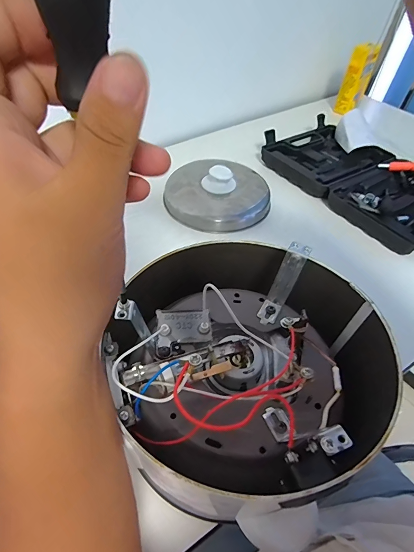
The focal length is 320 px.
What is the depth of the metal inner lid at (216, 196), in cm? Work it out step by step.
Edges: (163, 196), (270, 196)
Physical span: about 18.6 cm
Apparent span = 270 - 163 = 107 px
Depth = focal length * physical span / apparent span = 320 * 18.6 / 107 = 55.6 cm
